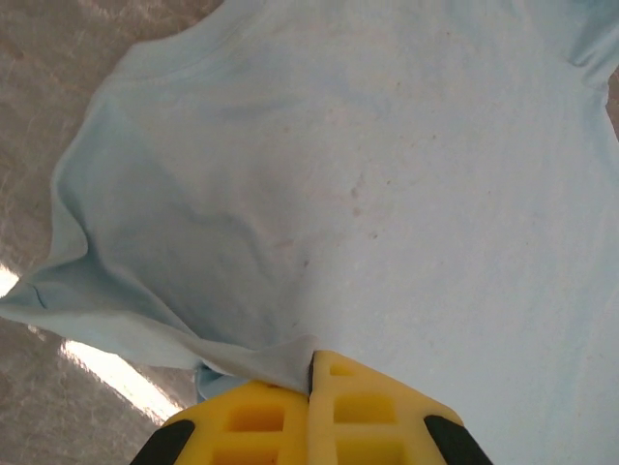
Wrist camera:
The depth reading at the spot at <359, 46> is 0.26 meters.
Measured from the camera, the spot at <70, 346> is 0.24 meters away.
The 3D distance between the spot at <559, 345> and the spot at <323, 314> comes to 0.26 meters.
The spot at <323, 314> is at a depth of 0.29 meters.
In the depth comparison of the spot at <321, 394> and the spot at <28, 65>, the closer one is the spot at <321, 394>.
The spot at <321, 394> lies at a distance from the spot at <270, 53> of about 0.23 meters.
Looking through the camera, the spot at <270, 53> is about 0.25 meters away.
